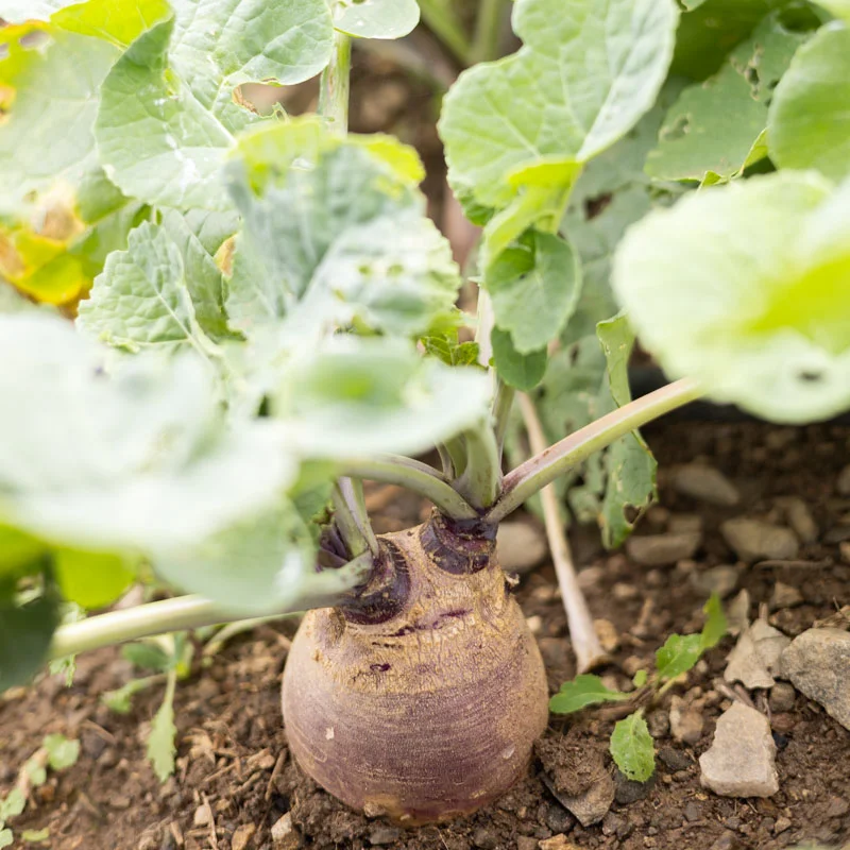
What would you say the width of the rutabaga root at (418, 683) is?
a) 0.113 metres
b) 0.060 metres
a)

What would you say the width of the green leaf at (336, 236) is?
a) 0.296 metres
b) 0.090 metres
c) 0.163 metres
b)

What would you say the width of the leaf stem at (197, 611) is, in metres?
0.011 metres

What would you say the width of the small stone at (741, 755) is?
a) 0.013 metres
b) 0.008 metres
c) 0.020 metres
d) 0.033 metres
d)

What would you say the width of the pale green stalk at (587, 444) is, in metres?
0.011 metres

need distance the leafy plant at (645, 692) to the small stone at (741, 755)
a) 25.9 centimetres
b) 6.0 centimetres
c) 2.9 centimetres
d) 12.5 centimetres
b)

